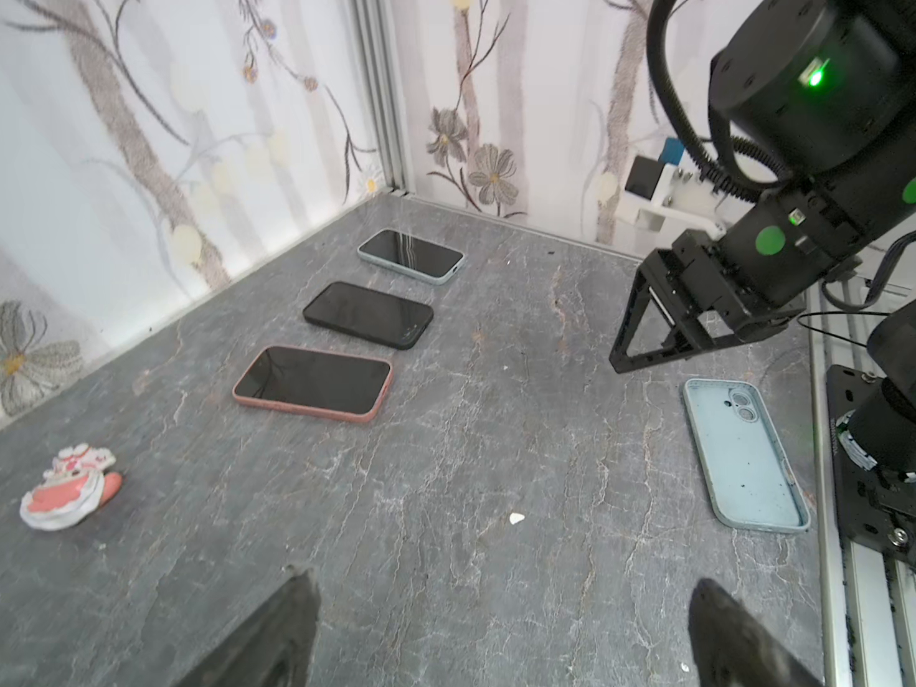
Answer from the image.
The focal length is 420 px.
<question>If a vertical line through the gripper splits the frame and I delete the piece lacking the black phone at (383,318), is it the left or right piece that gets deleted?</question>
<answer>Right.</answer>
<question>From the camera's view, if a tape measure were pulled out from the black phone to reach the gripper, which way would it extend, right or left?</question>
<answer>Right.</answer>
